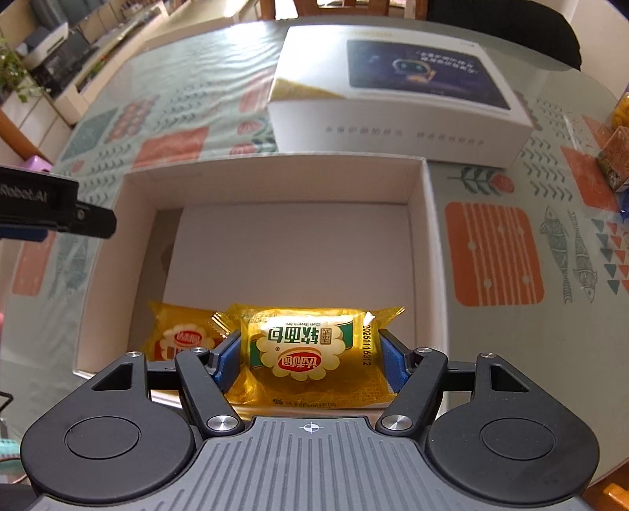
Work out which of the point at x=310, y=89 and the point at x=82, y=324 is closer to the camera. point at x=82, y=324
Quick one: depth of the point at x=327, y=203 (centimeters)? 22.5
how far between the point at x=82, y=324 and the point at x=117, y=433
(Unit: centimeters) 15.3
